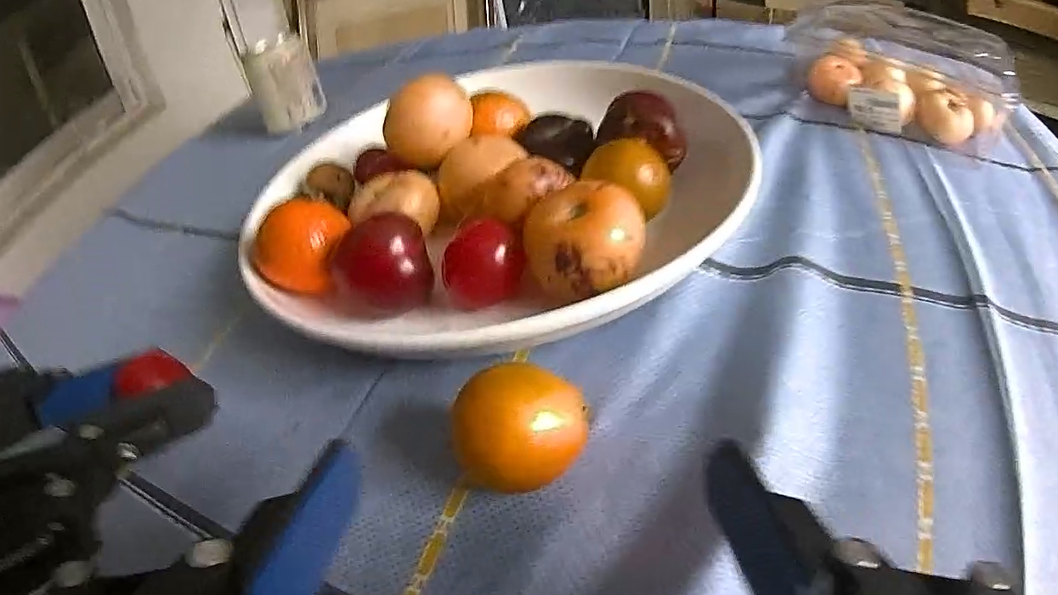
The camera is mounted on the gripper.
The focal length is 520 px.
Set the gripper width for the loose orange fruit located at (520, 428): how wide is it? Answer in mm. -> 39 millimeters
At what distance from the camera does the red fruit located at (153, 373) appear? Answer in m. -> 0.142 meters
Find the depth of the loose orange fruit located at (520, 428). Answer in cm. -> 13.4 centimeters
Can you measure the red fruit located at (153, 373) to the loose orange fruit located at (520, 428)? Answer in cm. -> 12.5 centimeters
